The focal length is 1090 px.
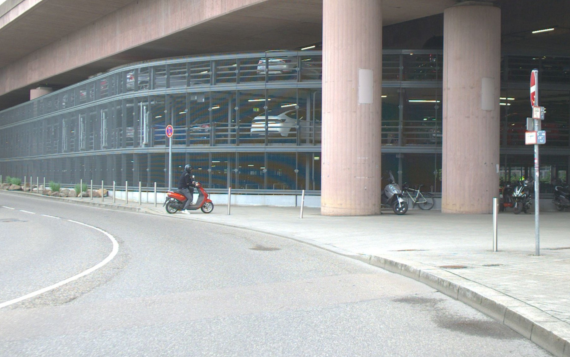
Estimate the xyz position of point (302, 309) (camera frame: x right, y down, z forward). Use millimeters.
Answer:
(188, 1417, 11873)

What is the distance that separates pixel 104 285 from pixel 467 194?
82.3 ft

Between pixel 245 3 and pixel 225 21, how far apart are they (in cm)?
255

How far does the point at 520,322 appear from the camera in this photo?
10390 mm

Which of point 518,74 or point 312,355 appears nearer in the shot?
point 312,355

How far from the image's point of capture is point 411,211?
1439 inches

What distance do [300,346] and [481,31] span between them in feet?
97.3

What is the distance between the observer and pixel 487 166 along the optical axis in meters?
37.5

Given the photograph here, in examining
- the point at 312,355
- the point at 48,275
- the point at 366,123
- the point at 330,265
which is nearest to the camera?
the point at 312,355

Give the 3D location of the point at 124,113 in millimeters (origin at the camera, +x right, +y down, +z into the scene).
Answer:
(-7908, -3174, 53424)

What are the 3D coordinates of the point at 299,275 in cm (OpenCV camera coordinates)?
(21, 142, 1607)

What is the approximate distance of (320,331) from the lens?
1027 cm

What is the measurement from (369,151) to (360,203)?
1.71 m

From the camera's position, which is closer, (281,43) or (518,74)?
(518,74)

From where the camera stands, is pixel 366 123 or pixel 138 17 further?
pixel 138 17

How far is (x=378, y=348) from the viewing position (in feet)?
30.5

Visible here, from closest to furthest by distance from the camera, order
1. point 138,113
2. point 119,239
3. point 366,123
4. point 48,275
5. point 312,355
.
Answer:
point 312,355
point 48,275
point 119,239
point 366,123
point 138,113

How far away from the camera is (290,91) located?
46.7 meters

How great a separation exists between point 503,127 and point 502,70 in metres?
1.94

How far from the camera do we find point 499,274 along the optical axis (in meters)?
14.4

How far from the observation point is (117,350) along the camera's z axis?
901 centimetres

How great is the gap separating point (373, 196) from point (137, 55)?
26.6 meters

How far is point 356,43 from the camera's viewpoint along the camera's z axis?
116 ft
